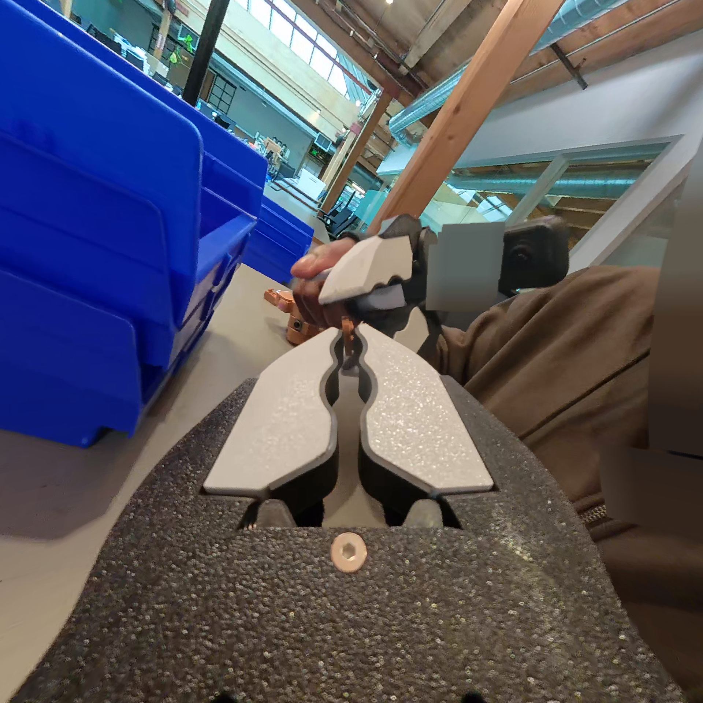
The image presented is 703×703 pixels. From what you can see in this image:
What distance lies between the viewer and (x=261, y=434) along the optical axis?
0.076m

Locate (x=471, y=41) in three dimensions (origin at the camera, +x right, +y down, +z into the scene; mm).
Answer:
(1439, -3724, 3540)

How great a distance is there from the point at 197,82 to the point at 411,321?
1.459 meters

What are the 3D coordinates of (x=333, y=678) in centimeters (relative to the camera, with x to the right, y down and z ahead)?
(-0.2, 4.2, 3.8)

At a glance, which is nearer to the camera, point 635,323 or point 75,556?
point 75,556

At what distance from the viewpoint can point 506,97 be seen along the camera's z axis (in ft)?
12.246

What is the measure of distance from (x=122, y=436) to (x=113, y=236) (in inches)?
5.32

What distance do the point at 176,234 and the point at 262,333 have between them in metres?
0.282

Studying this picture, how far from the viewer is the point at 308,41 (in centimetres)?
497.5

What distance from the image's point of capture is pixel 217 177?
272 millimetres

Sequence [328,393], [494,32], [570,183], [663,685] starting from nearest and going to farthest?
[663,685]
[328,393]
[494,32]
[570,183]

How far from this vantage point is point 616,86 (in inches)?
92.03

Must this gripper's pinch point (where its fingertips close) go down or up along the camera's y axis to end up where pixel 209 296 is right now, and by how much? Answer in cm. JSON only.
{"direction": "up", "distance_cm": 2.6}

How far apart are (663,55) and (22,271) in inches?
145.61

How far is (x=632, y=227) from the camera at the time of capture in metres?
1.804

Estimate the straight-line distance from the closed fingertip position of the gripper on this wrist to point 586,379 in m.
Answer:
0.261

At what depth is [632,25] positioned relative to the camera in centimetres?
235.6

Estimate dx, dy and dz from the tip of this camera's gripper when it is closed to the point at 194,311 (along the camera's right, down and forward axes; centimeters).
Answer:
(-8.5, -1.3, 1.7)

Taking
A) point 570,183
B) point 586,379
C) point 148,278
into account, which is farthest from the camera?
point 570,183

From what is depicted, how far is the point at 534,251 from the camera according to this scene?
0.637 feet

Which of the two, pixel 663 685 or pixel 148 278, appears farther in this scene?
pixel 148 278

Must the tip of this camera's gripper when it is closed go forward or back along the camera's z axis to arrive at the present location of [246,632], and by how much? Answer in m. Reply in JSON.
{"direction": "back", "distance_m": 0.103}

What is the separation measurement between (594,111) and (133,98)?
12.000ft

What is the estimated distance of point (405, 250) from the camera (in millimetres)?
191

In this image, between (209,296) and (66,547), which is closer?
(66,547)

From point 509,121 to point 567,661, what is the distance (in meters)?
4.773

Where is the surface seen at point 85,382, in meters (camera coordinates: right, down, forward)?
(-0.125, 0.015, 0.139)
